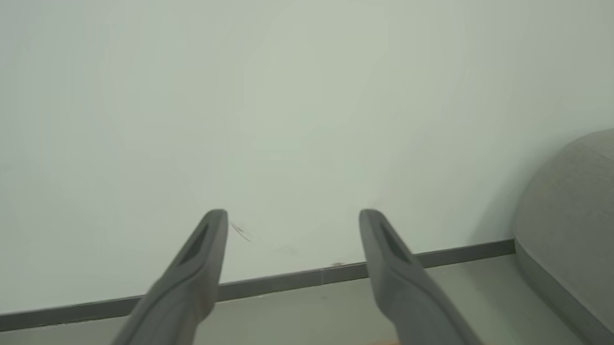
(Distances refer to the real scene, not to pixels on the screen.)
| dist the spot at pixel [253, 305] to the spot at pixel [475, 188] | 49.5 cm |
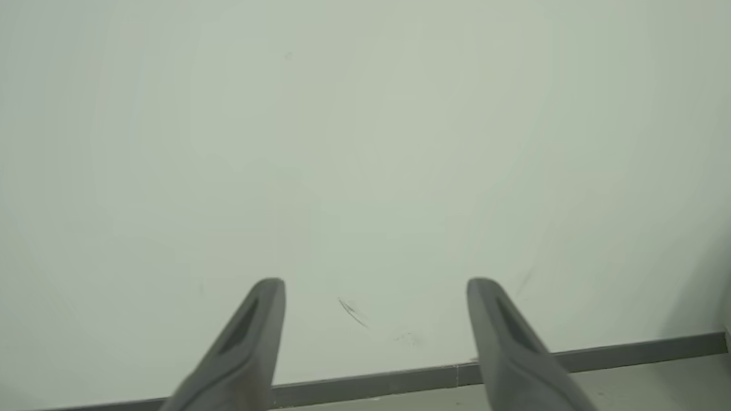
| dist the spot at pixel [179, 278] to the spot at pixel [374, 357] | 30.9 cm |
